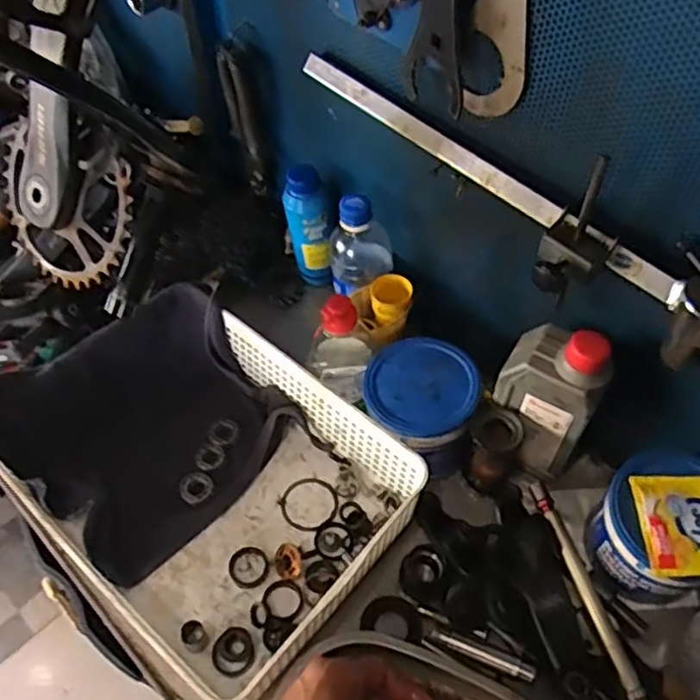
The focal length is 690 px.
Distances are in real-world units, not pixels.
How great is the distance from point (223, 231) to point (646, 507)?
519 mm

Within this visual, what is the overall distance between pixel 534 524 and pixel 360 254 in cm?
30.2

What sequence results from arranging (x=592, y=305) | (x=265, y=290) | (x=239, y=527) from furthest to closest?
(x=265, y=290)
(x=239, y=527)
(x=592, y=305)

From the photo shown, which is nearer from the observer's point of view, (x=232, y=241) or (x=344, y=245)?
(x=344, y=245)

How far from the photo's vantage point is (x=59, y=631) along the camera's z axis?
4.539 feet

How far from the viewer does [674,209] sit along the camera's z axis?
1.491 feet

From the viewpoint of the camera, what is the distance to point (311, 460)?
0.667m

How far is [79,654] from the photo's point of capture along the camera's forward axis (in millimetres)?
1370

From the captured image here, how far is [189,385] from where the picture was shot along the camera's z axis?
699 millimetres

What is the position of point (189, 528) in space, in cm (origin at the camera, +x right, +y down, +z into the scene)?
(-14.5, 16.1, 61.7)

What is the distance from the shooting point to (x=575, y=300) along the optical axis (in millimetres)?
554

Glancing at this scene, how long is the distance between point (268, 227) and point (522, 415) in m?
0.385

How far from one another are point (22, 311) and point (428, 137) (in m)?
0.410

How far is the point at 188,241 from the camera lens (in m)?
0.775

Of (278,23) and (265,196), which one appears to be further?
(265,196)

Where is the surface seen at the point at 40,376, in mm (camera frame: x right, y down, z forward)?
(-281, 24, 622)

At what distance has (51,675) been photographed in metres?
1.347

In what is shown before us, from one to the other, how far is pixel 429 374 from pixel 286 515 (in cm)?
18.6

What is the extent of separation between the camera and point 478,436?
1.919 feet

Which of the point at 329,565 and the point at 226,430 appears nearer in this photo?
the point at 329,565

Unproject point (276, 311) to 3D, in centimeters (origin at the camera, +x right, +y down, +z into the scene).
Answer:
(-8.3, -4.3, 77.1)

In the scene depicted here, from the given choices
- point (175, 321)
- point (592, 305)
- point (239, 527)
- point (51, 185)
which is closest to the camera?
point (51, 185)

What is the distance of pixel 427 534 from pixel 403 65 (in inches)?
15.56
